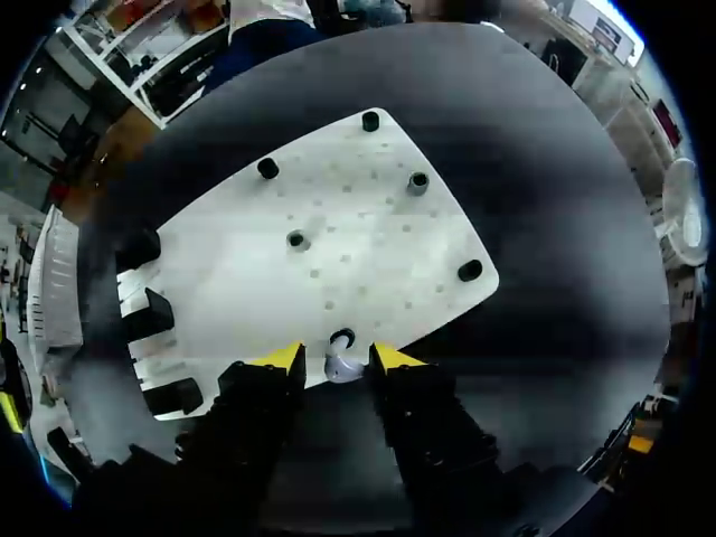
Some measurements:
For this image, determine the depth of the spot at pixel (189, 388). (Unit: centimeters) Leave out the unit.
10.9
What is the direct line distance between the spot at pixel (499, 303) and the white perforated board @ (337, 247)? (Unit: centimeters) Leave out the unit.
10.8
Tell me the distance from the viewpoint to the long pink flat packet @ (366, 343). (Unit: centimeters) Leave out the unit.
not in view
